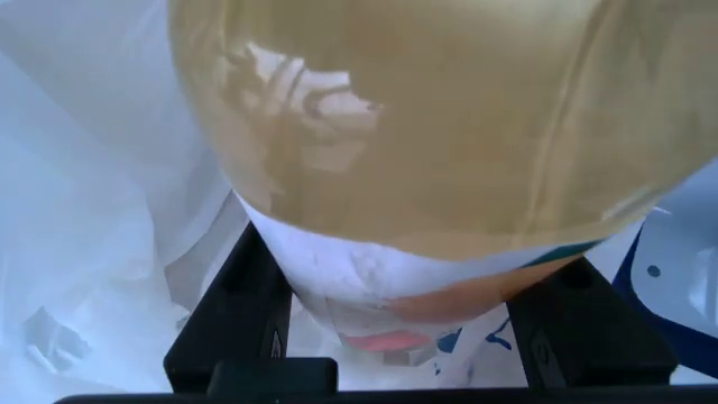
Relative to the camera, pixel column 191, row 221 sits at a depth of 0.155 metres.
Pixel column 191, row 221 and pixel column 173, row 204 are 0.011 metres apart.
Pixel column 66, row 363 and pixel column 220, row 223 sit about 0.084 metres from each other.
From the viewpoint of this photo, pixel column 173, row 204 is 0.157 metres away.
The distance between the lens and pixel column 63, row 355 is 0.151 metres.
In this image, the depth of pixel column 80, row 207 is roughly 0.155 metres.
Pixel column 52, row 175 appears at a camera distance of 0.152 metres.
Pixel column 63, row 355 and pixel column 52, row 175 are 0.075 metres apart.
